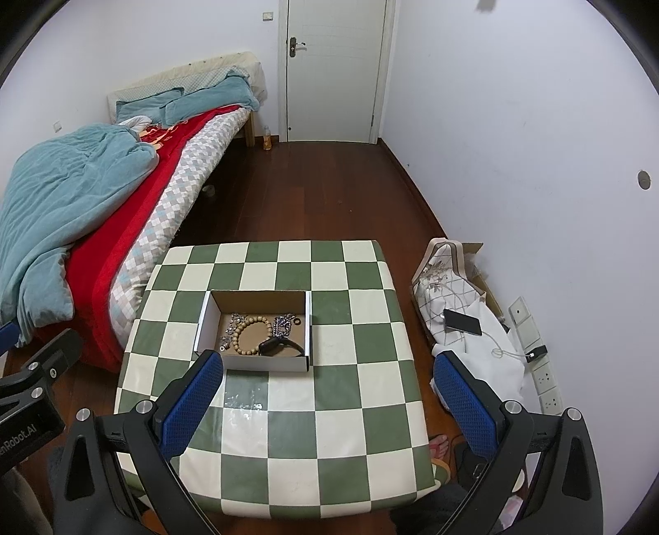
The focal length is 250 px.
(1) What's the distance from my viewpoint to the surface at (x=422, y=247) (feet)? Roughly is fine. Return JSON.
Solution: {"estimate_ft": 4}
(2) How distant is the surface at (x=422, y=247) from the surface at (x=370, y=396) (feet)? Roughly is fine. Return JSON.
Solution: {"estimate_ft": 3}
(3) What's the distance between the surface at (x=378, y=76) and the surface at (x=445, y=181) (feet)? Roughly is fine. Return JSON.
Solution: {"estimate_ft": 4}
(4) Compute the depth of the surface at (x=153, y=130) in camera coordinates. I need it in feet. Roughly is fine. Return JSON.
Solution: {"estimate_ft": 4}
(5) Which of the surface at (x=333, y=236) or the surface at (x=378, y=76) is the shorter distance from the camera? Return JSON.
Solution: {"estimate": "surface at (x=333, y=236)"}
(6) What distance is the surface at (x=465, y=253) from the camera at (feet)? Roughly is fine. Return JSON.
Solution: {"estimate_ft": 3}
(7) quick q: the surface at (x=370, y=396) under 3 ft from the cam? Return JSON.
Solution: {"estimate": true}
